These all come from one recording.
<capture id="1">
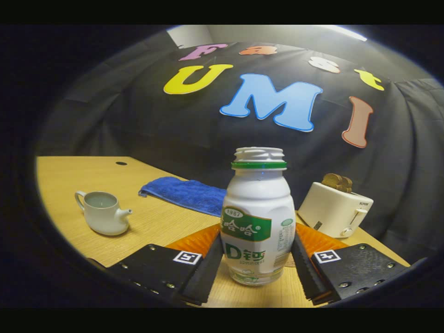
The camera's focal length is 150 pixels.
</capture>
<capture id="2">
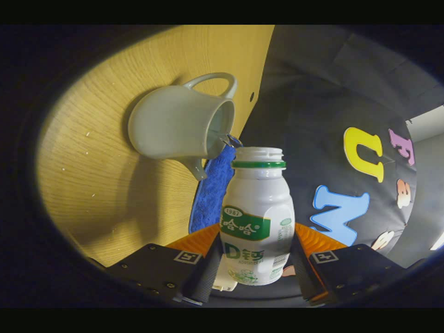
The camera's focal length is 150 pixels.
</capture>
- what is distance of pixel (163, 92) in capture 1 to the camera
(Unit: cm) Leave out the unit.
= 68.0
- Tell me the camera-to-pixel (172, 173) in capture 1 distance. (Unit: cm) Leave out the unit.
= 70.2
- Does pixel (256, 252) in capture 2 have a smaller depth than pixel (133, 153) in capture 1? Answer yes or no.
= yes
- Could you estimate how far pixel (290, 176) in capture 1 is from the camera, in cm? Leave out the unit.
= 54.7
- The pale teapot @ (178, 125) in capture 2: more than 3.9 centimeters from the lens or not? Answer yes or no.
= yes
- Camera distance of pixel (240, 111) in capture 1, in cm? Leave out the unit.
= 58.6
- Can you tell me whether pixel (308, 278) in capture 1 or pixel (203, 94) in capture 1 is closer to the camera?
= pixel (308, 278) in capture 1
